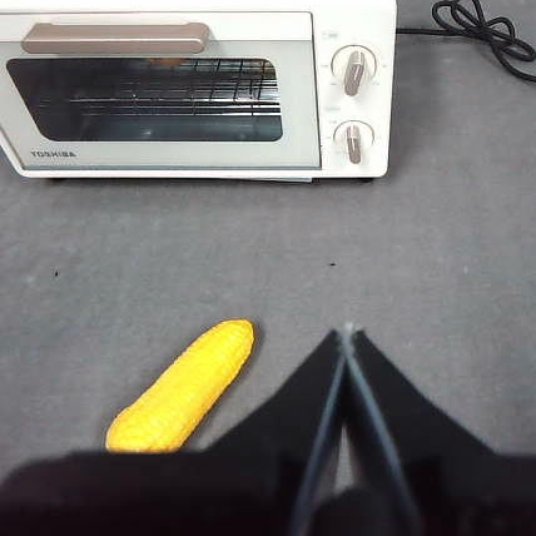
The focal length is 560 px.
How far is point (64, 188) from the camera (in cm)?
58.1
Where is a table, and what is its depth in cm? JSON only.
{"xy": [504, 249], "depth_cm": 53.1}
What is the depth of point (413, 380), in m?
0.445
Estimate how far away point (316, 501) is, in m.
0.089
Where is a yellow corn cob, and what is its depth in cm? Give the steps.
Location: (184, 390)
Endpoints: (164, 370), (206, 414)
Size in the image = √((206 - 164)² + (414 - 370)²) = 61 px
Actual size ≈ 4.3 cm
Distance from the camera = focal length × actual size / size in the image = 560 × 4.3 / 61 = 39.5 cm
